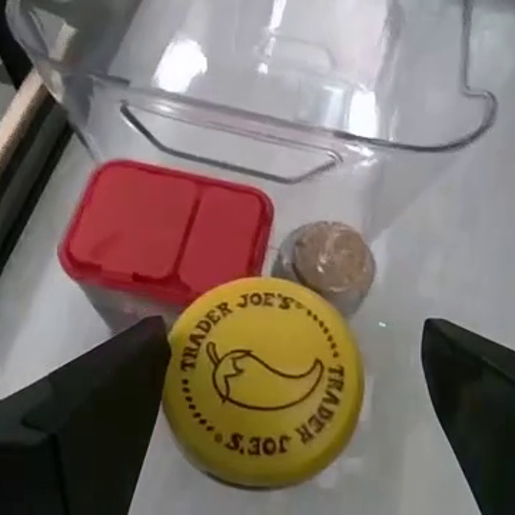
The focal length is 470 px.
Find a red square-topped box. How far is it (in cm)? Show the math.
Position in the image: (165, 236)
Opposite edges: (68, 229), (259, 271)
Apparent size = √((259 − 68)² + (271 − 229)²) = 196 px
Actual size ≈ 6.3 cm
Depth = focal length × actual size ÷ apparent size = 470 × 6.3 ÷ 196 = 15.1 cm
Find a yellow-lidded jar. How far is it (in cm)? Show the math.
Position in the image: (263, 384)
Opposite edges: (253, 487), (274, 279)
Apparent size = √((274 − 253)² + (487 − 279)²) = 209 px
Actual size ≈ 4.9 cm
Depth = focal length × actual size ÷ apparent size = 470 × 4.9 ÷ 209 = 11.0 cm
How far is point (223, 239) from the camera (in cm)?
14.8
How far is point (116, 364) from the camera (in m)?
0.08
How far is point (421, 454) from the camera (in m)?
0.20
